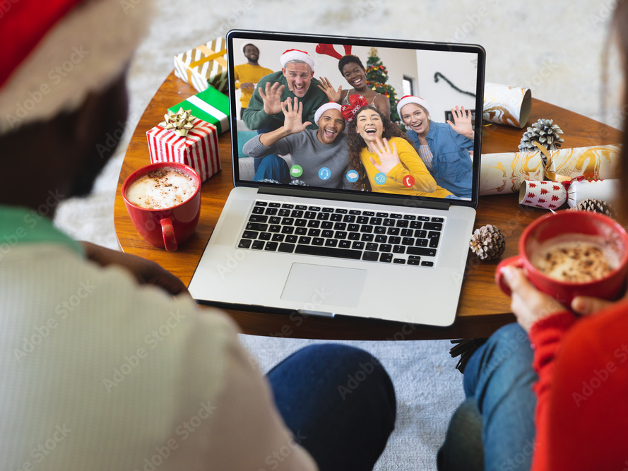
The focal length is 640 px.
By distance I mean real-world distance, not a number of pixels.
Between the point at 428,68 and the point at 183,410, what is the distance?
0.78 m

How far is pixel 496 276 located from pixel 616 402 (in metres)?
0.21

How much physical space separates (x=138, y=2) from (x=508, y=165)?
0.79 meters

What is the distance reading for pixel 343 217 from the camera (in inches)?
46.1

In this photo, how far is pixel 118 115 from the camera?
0.67 m

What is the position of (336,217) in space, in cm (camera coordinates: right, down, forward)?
(4, -3, 117)

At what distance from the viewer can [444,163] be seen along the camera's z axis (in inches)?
45.3

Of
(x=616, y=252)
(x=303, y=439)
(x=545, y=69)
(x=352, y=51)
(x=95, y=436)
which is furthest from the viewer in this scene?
(x=545, y=69)

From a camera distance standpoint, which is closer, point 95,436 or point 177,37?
point 95,436

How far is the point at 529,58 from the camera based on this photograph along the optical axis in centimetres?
276

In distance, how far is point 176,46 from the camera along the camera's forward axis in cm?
295

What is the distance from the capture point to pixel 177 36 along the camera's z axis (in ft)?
9.89

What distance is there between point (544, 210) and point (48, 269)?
2.96 ft

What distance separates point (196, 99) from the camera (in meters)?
1.38

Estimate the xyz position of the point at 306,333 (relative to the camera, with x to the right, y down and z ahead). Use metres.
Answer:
(-0.01, 0.16, 1.04)

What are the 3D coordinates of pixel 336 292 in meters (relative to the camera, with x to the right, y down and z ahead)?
(0.04, 0.09, 1.04)

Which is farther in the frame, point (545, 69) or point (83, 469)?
point (545, 69)

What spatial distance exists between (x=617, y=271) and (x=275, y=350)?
1183mm

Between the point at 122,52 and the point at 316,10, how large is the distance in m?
2.62

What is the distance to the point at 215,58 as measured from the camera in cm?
144

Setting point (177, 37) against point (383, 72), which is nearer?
point (383, 72)

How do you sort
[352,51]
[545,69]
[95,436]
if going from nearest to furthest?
1. [95,436]
2. [352,51]
3. [545,69]

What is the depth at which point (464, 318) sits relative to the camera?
1.00 m
